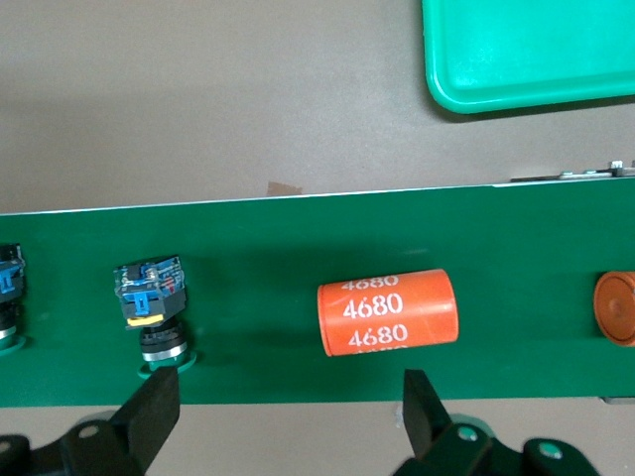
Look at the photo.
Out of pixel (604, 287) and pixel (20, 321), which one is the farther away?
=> Pixel (20, 321)
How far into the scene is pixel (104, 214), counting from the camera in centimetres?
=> Around 26.8 cm
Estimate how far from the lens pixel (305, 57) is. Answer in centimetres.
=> Around 31.0 cm
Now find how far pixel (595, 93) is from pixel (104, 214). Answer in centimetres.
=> Around 36.3 cm
